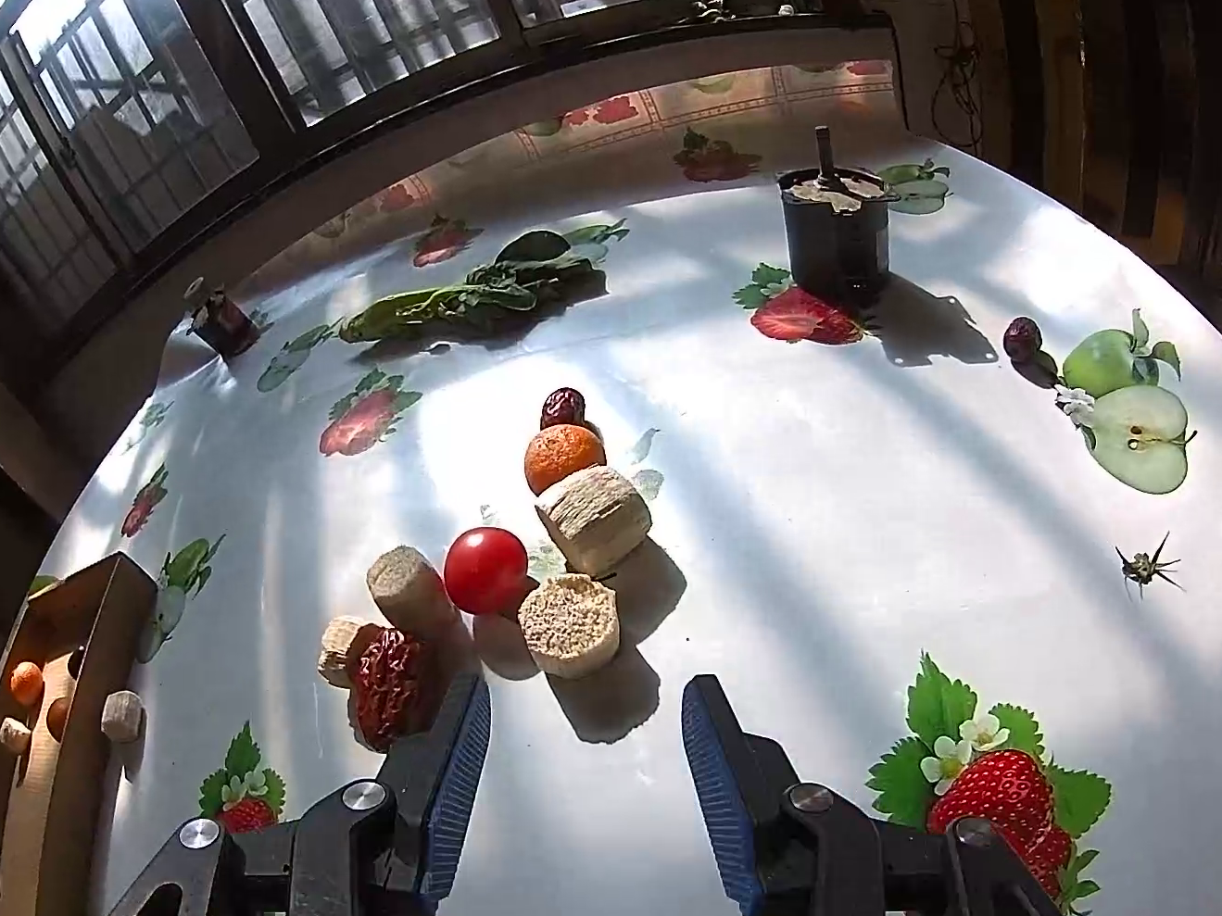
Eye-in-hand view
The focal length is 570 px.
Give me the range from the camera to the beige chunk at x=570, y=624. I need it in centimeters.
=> 17.4 cm
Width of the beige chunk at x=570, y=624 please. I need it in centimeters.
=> 3.0 cm
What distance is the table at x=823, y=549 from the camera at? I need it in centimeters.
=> 18.4 cm
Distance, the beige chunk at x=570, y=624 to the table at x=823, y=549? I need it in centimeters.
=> 9.0 cm
